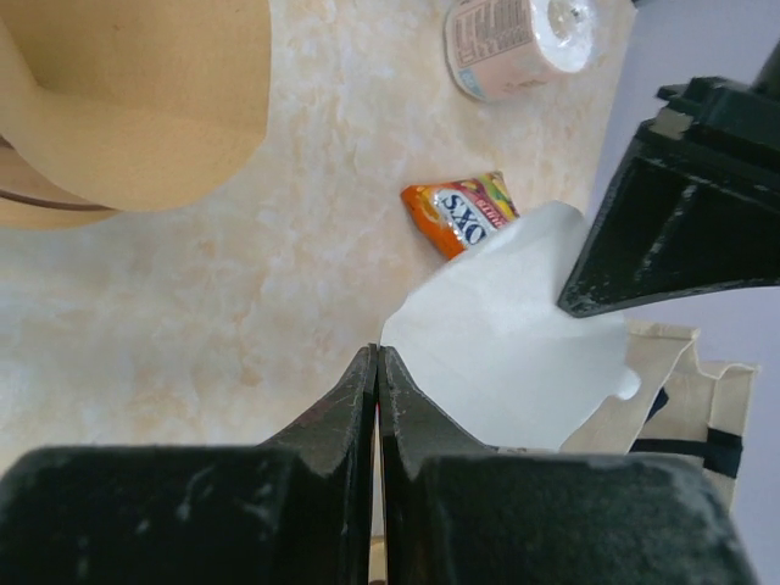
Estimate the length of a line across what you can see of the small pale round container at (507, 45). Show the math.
Real size ≈ 14.6 cm
Edge pixels: (446, 50), (594, 50)
Apparent size = 594 - 446 = 148 px
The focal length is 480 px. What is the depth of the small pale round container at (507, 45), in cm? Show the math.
Depth = focal length × real size / apparent size = 480 × 14.6 / 148 = 47.4 cm
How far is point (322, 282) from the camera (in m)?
0.434
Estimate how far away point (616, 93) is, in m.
0.726
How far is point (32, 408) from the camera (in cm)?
30.7
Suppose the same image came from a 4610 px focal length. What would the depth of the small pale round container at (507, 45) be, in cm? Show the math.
Depth = focal length × real size / apparent size = 4610 × 14.6 / 148 = 454.8 cm
